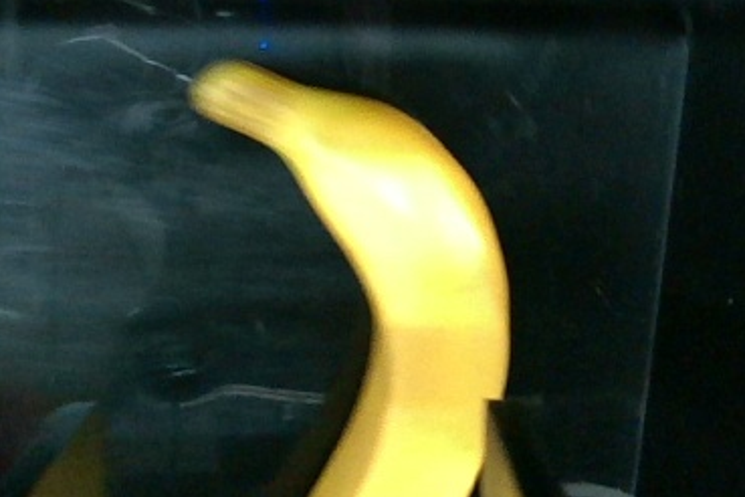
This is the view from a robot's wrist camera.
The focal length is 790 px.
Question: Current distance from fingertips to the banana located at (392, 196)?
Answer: 6.2 centimeters.

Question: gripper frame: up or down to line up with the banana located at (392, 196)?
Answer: Up.

